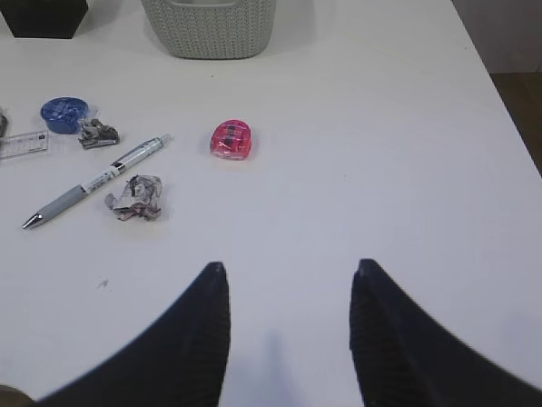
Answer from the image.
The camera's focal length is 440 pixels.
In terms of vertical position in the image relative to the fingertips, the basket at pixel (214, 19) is further up.
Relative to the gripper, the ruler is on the left.
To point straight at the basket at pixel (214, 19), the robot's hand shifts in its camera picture up.
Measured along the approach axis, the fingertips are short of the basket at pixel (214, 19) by 403 millimeters.
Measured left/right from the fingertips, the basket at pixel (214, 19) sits 69 millimeters left.
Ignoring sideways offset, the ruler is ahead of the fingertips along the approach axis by 313 millimeters.
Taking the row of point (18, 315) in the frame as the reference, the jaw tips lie above it.
